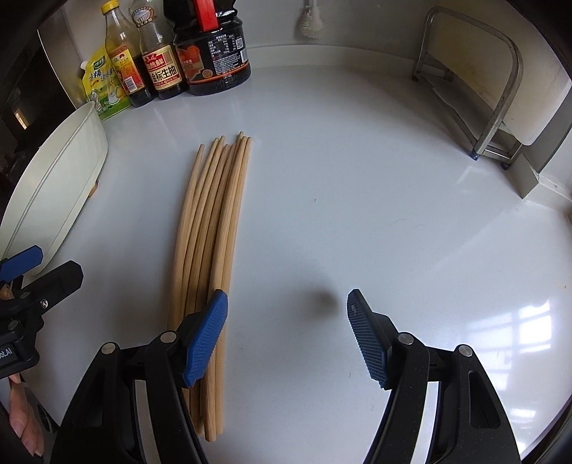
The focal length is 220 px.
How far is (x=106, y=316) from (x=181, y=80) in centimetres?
34.8

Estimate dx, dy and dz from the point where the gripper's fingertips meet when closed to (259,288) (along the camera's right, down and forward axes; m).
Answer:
(-0.019, -0.008, 0.007)

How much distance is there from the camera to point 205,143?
0.658ft

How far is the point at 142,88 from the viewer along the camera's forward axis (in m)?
0.249

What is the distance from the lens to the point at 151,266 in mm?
147

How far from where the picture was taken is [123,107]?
290 millimetres

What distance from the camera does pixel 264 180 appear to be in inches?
6.78

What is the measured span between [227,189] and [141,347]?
0.127 meters

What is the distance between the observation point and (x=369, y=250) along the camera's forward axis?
14.2 centimetres

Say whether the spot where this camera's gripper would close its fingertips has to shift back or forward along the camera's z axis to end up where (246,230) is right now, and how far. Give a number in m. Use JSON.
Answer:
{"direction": "forward", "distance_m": 0.025}

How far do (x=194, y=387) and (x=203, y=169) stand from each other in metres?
0.171

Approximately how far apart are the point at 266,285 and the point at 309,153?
120mm

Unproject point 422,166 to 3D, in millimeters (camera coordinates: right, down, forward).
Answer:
(130, -74, 173)

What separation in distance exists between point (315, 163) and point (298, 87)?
154mm

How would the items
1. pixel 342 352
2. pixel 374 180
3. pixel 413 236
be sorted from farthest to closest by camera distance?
pixel 374 180, pixel 413 236, pixel 342 352

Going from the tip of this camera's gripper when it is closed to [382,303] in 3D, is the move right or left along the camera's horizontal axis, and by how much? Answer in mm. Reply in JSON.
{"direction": "right", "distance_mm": 59}

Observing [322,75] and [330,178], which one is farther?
[322,75]

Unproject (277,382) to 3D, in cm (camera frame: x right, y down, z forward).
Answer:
(-0.6, 8.2, 11.1)

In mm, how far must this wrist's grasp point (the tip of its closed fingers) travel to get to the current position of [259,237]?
50

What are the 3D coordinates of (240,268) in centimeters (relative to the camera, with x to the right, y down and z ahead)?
(-3.1, 1.7, 14.3)

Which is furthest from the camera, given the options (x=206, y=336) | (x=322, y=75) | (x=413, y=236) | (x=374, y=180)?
(x=322, y=75)

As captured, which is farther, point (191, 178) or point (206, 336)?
point (191, 178)

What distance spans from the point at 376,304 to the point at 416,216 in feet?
0.258

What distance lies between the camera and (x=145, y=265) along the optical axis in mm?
147

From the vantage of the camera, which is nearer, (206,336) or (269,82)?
(206,336)

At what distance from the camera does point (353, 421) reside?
0.097 meters

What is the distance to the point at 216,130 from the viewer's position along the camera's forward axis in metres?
0.209
